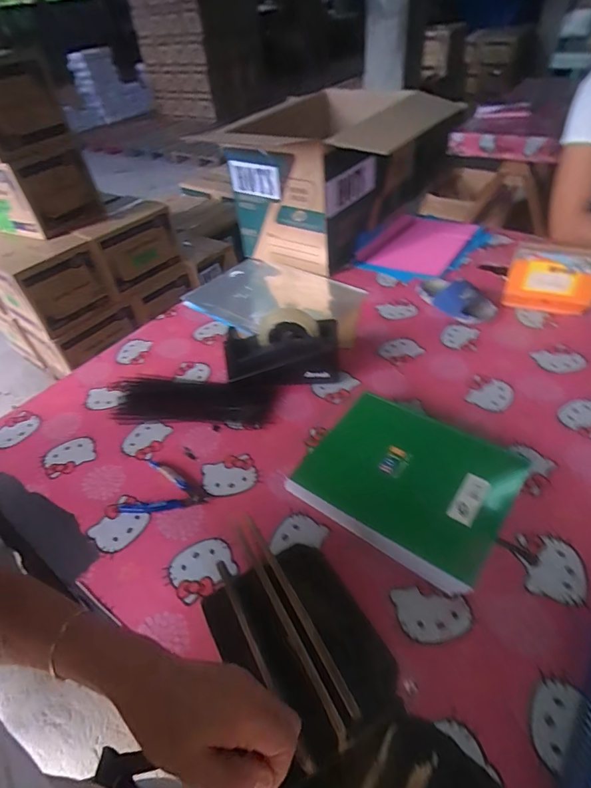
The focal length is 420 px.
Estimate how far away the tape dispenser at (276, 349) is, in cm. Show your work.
Edge pixels: (224, 350), (338, 344)
True size ≈ 20.3 cm
Size in the image = sqrt((338 - 224)^2 + (350 - 344)^2) = 114 px
Depth = focal length * true size / size in the image = 420 * 20.3 / 114 = 74.8 cm
